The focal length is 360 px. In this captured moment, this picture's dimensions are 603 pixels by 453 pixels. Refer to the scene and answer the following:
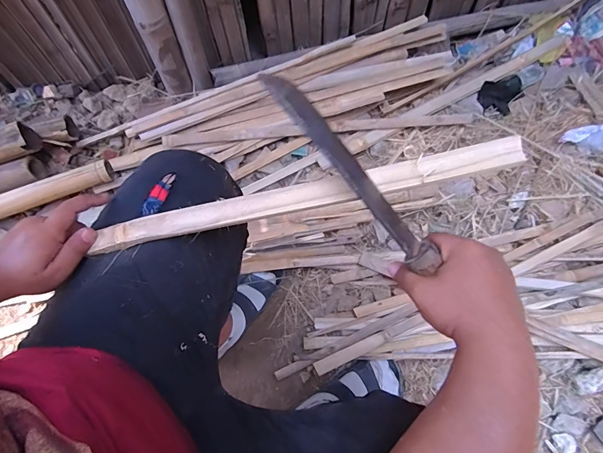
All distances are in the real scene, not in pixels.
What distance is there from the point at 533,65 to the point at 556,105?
0.429 ft

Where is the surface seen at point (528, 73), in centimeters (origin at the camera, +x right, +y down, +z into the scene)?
(58.0, -38.6, 101.4)

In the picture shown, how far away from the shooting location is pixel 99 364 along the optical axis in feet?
1.12

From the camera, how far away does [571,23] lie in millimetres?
1082

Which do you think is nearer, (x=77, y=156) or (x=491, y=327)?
(x=491, y=327)

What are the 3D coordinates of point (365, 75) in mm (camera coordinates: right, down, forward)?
(151, -361, 931)

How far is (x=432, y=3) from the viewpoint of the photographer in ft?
3.28

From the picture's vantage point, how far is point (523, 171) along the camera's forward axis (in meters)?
0.90

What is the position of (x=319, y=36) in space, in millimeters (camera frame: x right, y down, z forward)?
(40, -477, 975)

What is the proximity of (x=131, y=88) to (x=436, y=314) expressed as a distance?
0.96m

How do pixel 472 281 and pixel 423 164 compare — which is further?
pixel 423 164

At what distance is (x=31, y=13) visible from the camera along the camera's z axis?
31.95 inches

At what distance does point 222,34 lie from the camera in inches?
35.05

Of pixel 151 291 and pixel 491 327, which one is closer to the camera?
pixel 491 327

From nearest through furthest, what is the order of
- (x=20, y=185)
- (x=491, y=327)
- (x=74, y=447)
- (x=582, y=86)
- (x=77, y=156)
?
(x=74, y=447) < (x=491, y=327) < (x=20, y=185) < (x=77, y=156) < (x=582, y=86)

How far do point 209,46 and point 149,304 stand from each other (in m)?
0.72

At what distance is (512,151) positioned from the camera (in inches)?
13.78

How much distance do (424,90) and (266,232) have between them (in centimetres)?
54.4

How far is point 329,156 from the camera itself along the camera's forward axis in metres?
0.33

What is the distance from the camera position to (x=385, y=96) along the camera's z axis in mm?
933

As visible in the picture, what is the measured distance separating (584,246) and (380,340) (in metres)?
0.49

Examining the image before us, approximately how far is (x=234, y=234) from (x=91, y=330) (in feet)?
0.65

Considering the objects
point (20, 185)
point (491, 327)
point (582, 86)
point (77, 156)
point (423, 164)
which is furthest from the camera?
point (582, 86)
